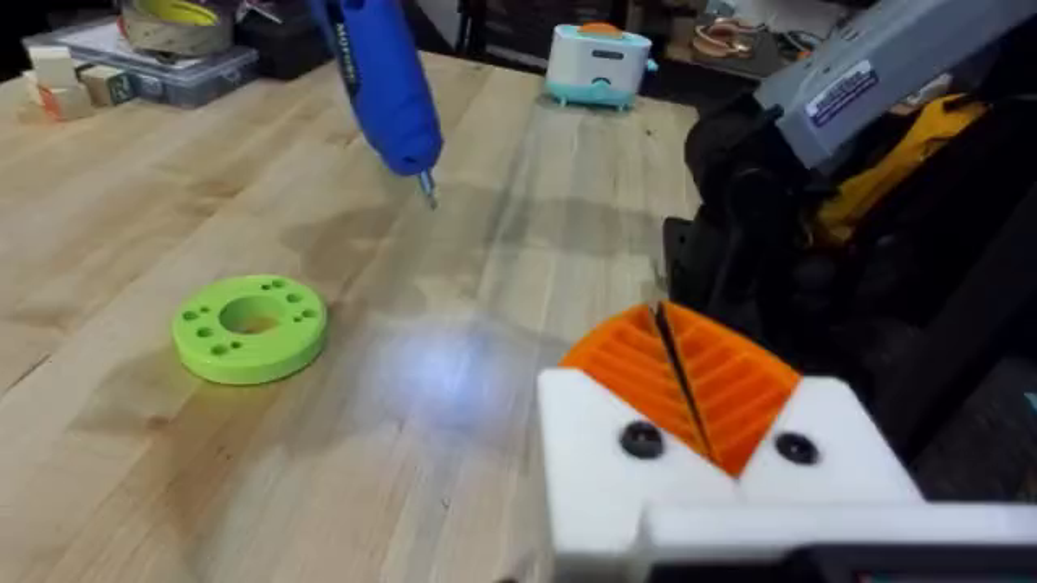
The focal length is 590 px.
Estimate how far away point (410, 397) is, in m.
0.36
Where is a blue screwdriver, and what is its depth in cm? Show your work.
Pixel: (362, 25)
Edges: (353, 112), (426, 81)
Size in pixels = √((426 − 353)² + (112 − 81)²) = 79 px
Actual size ≈ 4.2 cm
Depth = focal length × actual size ÷ size in pixels = 590 × 4.2 ÷ 79 = 31.4 cm
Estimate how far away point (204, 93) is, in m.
0.63
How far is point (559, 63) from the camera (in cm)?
78.6
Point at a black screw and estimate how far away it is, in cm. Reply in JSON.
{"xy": [642, 438], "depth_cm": 11.5}
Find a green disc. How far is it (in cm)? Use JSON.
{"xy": [250, 326], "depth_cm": 38.3}
